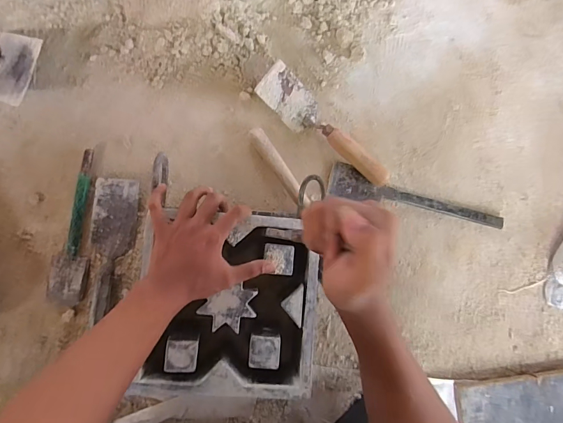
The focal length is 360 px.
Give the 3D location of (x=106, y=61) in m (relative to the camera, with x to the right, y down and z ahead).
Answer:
(-0.300, -0.256, 0.601)

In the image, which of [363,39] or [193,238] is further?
[363,39]

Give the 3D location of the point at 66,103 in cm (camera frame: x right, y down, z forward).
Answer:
(-36.1, -18.1, 59.1)

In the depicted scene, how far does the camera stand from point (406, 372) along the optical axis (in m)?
0.306

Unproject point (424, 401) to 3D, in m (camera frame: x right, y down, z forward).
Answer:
(0.119, 0.157, 0.304)

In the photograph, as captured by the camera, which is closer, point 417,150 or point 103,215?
point 103,215

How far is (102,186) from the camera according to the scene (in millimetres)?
577

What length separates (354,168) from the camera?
23.98 inches

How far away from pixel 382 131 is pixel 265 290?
0.353 m

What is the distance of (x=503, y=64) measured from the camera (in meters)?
0.687

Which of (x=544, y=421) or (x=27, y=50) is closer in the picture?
(x=27, y=50)

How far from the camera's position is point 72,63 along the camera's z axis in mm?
596

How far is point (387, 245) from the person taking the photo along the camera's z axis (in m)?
0.279

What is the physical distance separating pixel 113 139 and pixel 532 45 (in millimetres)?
808

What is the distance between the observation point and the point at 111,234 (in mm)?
578

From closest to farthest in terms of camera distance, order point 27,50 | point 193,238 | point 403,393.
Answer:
point 403,393 < point 193,238 < point 27,50

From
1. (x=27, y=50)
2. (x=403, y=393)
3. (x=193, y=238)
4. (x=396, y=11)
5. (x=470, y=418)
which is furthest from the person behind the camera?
(x=396, y=11)

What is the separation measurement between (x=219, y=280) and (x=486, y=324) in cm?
49.9

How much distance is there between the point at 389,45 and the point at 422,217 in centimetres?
32.7

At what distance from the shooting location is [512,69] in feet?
2.252

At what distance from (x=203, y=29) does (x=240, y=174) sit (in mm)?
247

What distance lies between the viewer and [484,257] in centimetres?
65.6

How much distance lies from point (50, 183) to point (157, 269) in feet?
0.960
